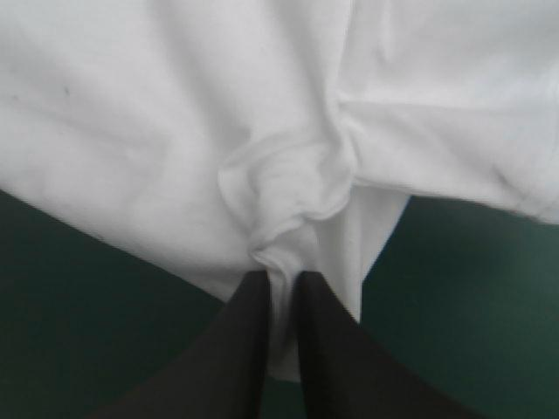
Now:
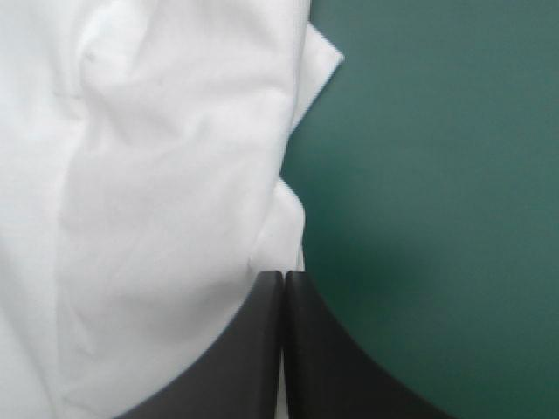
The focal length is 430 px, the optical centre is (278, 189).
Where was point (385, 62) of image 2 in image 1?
out of view
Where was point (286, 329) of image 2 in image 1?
on the gripper
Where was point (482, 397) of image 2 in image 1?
out of view
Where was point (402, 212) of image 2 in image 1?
out of view
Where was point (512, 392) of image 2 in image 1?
out of view
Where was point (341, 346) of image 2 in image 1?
on the gripper
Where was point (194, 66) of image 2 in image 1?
out of view
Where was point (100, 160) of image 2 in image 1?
out of view
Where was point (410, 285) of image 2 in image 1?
out of view
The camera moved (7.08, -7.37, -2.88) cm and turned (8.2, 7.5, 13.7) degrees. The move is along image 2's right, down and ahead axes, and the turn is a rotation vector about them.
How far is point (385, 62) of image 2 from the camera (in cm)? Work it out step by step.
Match in image 1: out of view, so can't triangulate
Depth by eye ≈ 16.6 cm
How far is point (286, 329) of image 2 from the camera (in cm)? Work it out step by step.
Match in image 1: it moves with the camera, so can't triangulate
Depth by eye ≈ 10.1 cm
